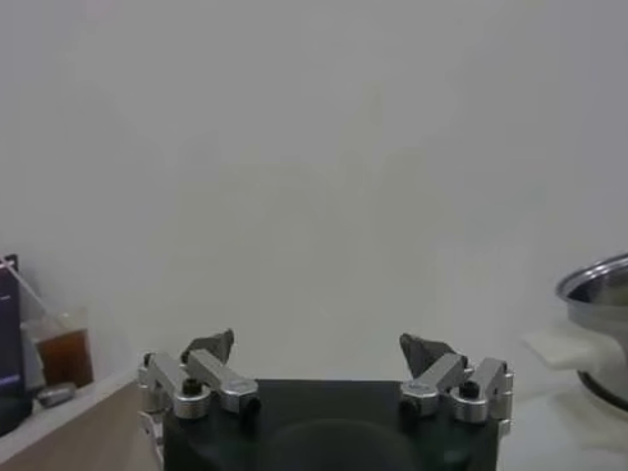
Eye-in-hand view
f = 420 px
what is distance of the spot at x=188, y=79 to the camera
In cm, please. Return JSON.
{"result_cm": 75.9}
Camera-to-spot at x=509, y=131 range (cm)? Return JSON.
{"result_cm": 67.5}
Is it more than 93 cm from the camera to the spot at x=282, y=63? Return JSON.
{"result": false}
